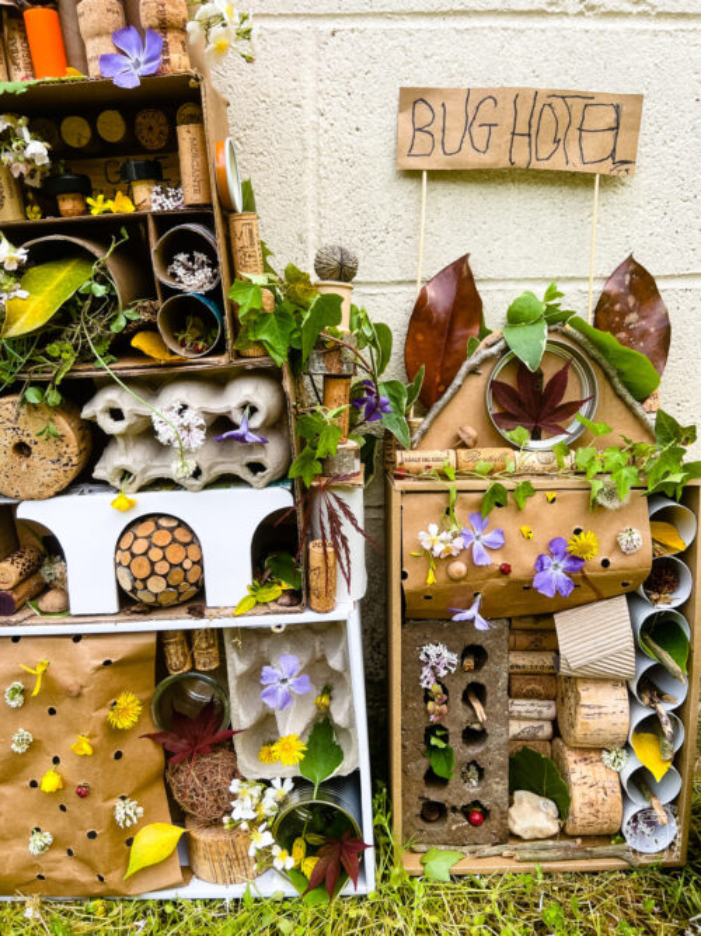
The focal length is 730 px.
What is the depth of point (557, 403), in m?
0.50
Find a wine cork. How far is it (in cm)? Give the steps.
Pixel: (194, 164)
Edge pixels: (189, 124), (198, 204)
Span in the image = √((198 - 189)² + (204 - 124)²) = 81 px
True span ≈ 4.7 cm
Depth = focal length × true span / span in the image = 730 × 4.7 / 81 = 42.4 cm
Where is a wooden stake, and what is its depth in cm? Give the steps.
Pixel: (592, 251)
Edge pixels: (589, 323), (597, 173)
Span in the image = √((597 - 589)² + (323 - 173)²) = 150 px
True span ≈ 11.5 cm
Depth = focal length × true span / span in the image = 730 × 11.5 / 150 = 56.0 cm
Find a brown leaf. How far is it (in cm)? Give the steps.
Pixel: (443, 327)
Edge pixels: (424, 404), (466, 254)
Span in the image = √((466 - 424)² + (404 - 254)²) = 156 px
True span ≈ 11.6 cm
Depth = focal length × true span / span in the image = 730 × 11.6 / 156 = 54.3 cm
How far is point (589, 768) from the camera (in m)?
0.53
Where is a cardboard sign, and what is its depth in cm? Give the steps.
Pixel: (518, 128)
Edge pixels: (400, 128), (638, 131)
Span in the image = √((638 - 400)² + (131 - 128)²) = 238 px
True span ≈ 17.4 cm
Depth = focal length × true span / span in the image = 730 × 17.4 / 238 = 53.4 cm
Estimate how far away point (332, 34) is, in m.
0.53
